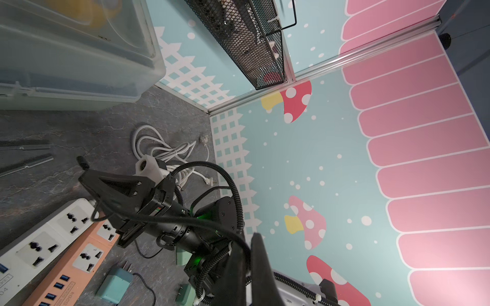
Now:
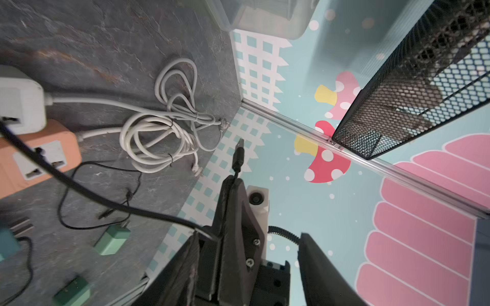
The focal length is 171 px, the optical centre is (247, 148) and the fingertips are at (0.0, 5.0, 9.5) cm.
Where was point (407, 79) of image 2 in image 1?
[228, 38]
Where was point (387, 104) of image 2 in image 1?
[243, 52]
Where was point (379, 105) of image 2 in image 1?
[242, 55]
